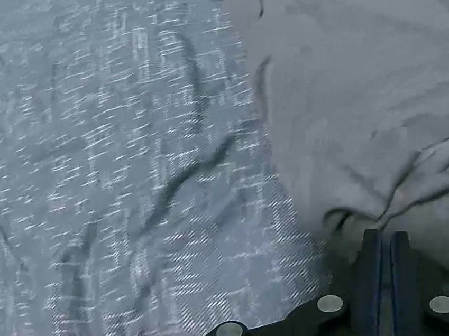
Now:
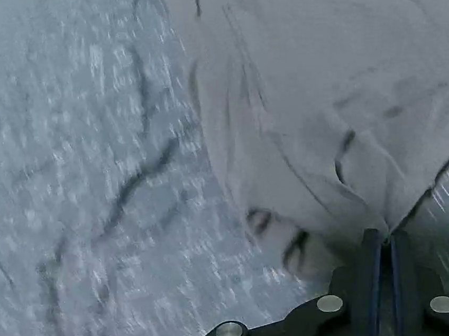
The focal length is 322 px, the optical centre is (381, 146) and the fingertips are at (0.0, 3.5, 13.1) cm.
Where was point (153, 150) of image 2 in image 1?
[207, 145]
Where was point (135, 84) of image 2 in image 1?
[187, 73]
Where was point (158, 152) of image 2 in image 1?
[213, 147]
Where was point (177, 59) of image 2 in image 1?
[233, 52]
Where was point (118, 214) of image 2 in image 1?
[164, 207]
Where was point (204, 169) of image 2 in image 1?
[264, 170]
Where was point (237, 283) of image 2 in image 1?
[300, 286]
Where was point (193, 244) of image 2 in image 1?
[252, 245]
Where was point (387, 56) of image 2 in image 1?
[441, 82]
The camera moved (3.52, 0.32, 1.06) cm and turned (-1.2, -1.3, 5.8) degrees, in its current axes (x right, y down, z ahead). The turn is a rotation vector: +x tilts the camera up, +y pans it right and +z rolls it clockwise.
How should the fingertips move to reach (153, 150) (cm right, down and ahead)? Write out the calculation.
Same point in image 1: (207, 145)
Lens distortion: too large to triangulate
Depth ≈ 13.8 cm
Right of the camera ≈ -12.0 cm
Down from the camera ≈ 0.2 cm
From the fingertips = (right, down, depth) - fingertips = (-12.0, 0.2, 13.8) - (0.0, 3.5, 13.1) = (-12.0, -3.3, 0.7) cm
Between the fingers? no
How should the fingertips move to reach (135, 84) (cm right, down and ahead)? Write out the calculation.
Same point in image 1: (187, 73)
Lens distortion: too large to triangulate
Depth ≈ 15.0 cm
Right of the camera ≈ -14.9 cm
Down from the camera ≈ -3.8 cm
From the fingertips = (right, down, depth) - fingertips = (-14.9, -3.8, 15.0) - (0.0, 3.5, 13.1) = (-14.9, -7.3, 1.9) cm
Between the fingers? no
